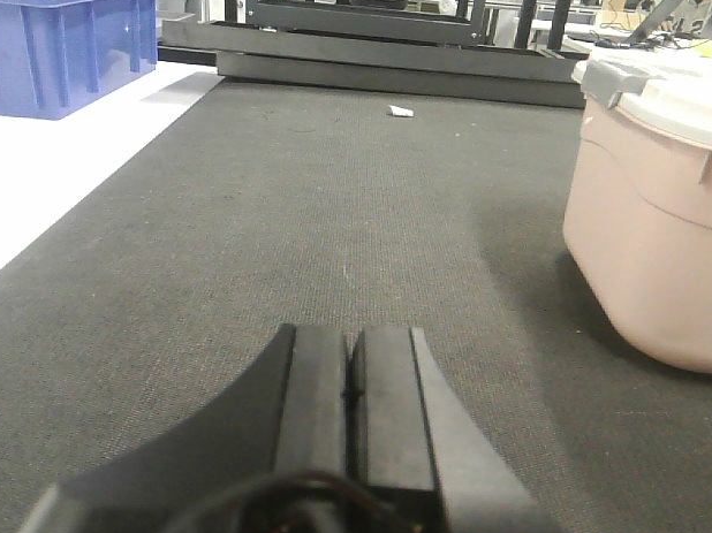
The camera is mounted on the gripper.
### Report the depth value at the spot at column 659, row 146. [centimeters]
31.1

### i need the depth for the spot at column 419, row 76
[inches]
38.1

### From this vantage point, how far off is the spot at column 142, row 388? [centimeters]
29.1

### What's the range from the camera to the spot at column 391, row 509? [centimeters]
7.0

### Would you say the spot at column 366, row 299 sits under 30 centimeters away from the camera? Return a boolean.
False

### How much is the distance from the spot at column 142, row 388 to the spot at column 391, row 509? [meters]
0.250

